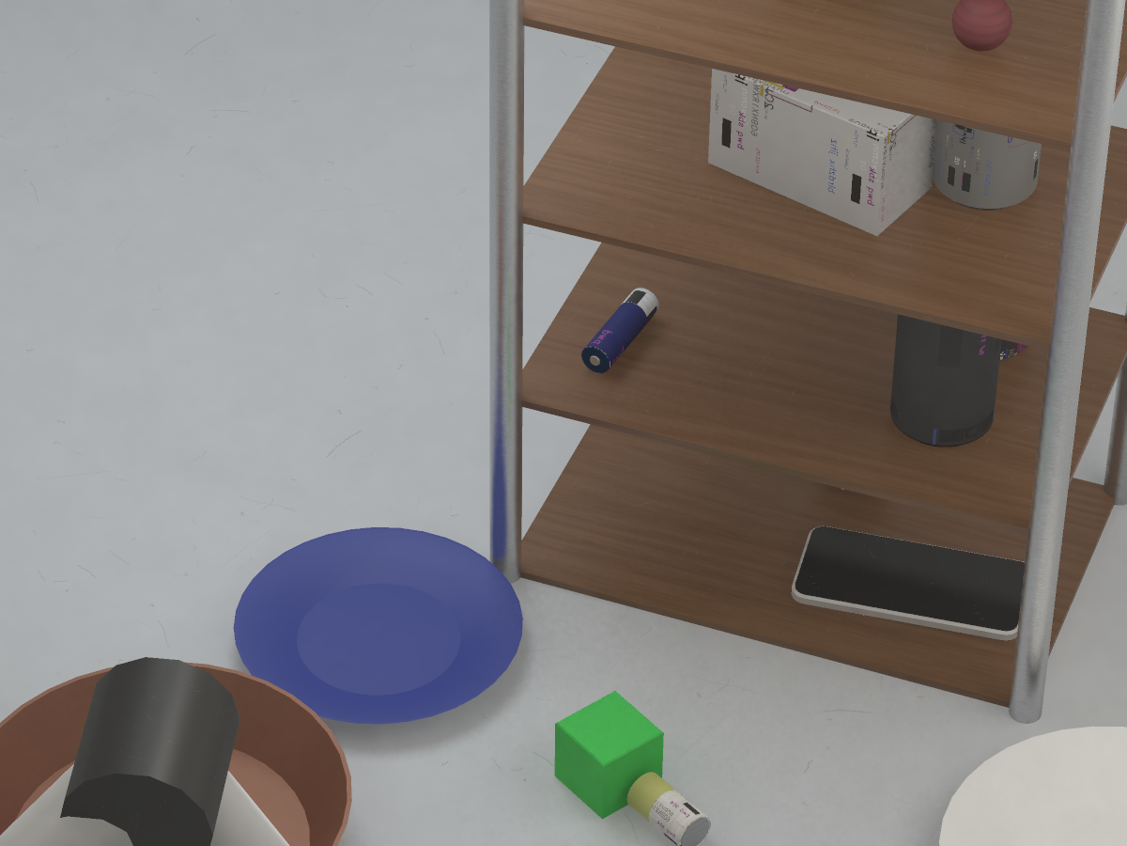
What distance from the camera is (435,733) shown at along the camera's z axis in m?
2.639

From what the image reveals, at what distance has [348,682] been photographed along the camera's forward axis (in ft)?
8.752

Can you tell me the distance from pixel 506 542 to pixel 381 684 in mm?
133

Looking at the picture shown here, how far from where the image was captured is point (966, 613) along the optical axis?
2.710 metres

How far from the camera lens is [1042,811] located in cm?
258.3

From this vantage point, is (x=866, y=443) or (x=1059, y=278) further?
(x=866, y=443)

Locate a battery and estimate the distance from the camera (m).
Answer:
[620,330], 2.678 m

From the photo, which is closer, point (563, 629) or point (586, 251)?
point (563, 629)

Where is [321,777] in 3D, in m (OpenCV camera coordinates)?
(-0.150, 0.220, 2.571)

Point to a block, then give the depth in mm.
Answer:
[606,752], 2559 mm

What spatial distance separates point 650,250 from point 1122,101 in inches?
29.63

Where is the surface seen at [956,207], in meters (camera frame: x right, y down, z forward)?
(0.244, -0.134, 2.570)

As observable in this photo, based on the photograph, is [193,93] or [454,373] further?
[193,93]

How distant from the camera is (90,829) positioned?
2.065 metres

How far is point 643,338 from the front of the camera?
2.703 meters

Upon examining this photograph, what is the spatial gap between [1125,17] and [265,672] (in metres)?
0.689

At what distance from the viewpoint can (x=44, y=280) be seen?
117.77 inches

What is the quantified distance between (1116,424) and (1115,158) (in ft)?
0.771

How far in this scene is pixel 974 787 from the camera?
257.7cm
